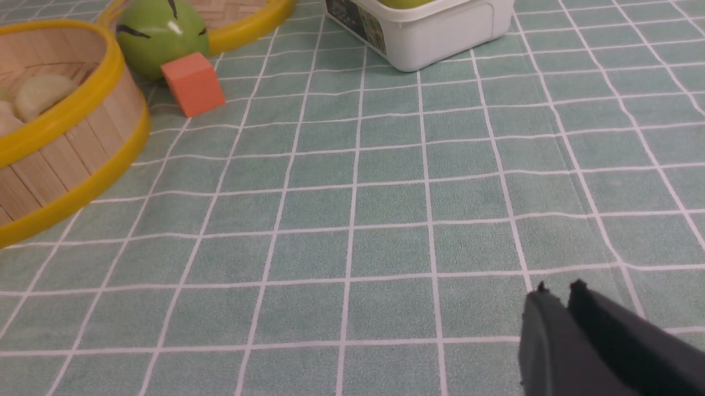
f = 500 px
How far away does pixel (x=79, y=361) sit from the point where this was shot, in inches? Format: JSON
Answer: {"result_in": 10.3}
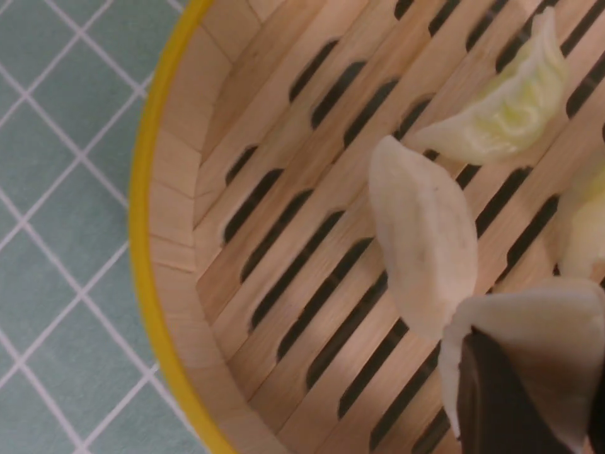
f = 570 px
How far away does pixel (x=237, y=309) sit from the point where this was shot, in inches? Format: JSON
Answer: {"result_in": 8.1}
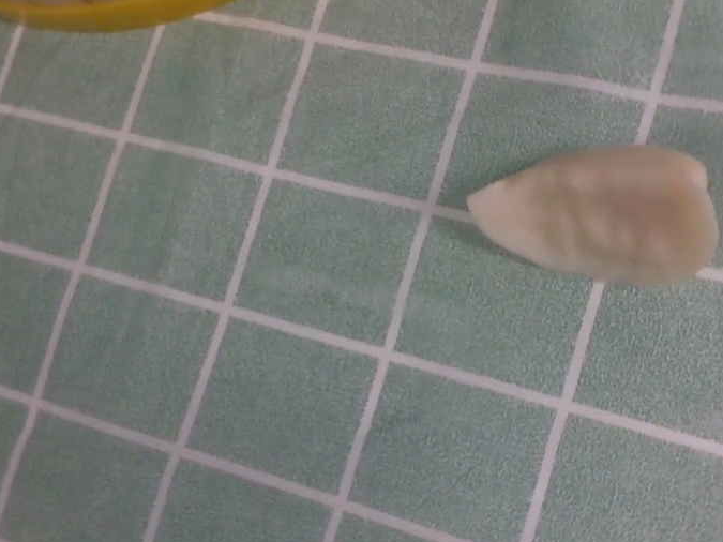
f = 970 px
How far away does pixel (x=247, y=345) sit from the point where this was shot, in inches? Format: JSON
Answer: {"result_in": 10.6}
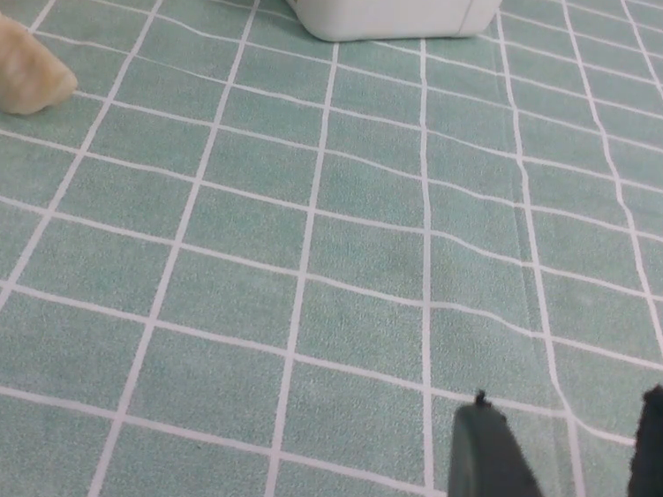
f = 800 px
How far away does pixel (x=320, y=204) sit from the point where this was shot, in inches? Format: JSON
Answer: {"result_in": 13.2}
